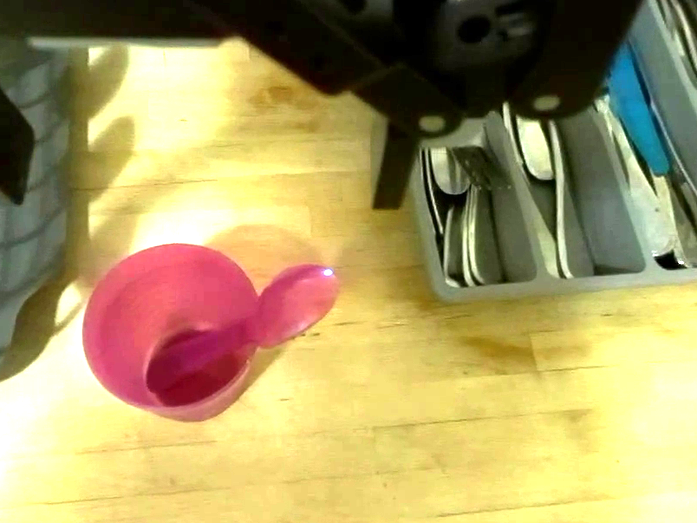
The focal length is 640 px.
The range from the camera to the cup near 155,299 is 32.0 cm.
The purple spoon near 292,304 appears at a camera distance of 23.9 cm.
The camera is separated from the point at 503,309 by 38.1 cm.
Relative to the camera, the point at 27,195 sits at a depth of 35.7 cm.
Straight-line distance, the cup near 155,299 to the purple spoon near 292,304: 11.1 cm.
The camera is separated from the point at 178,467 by 32.4 cm.
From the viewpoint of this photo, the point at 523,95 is 10.6 cm away.
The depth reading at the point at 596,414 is 36.0 cm.
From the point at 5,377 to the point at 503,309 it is 28.0 cm.
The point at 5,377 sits 33.3 cm from the camera.
